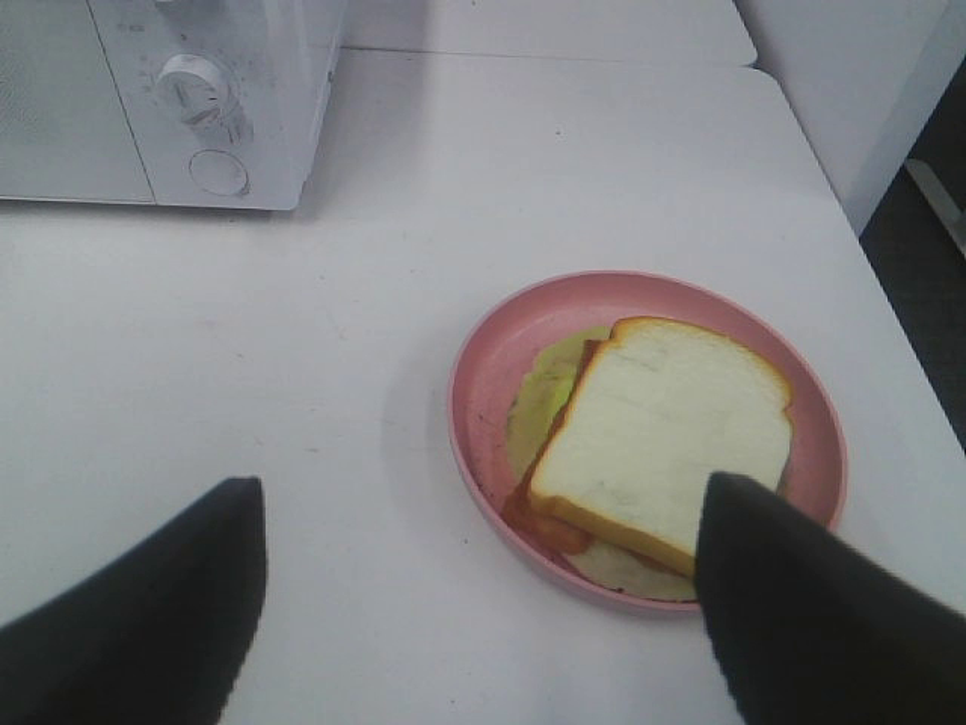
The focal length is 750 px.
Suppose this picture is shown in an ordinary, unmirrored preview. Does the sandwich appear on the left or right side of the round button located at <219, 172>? right
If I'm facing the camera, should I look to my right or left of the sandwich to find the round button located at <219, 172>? right
